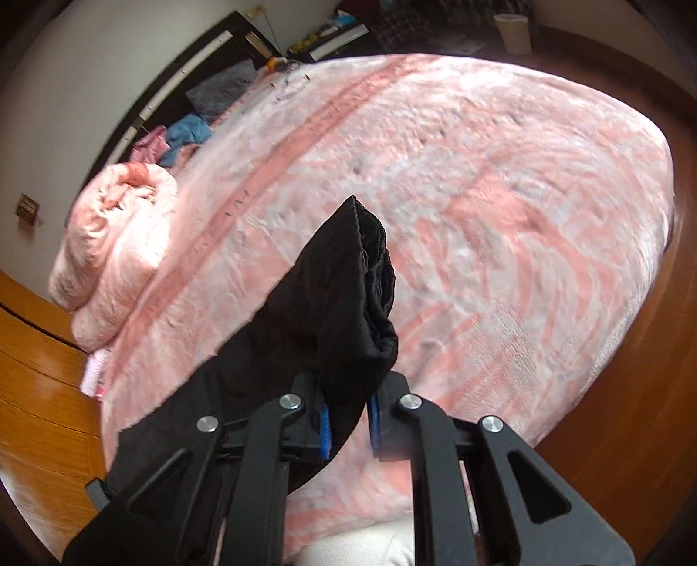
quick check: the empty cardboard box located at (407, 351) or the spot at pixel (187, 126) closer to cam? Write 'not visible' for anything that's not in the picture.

not visible

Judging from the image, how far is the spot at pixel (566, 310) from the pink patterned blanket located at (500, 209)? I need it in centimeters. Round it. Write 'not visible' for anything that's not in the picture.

11 cm

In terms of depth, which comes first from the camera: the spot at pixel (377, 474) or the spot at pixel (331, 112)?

the spot at pixel (377, 474)

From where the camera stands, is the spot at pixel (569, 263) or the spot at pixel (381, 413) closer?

the spot at pixel (381, 413)

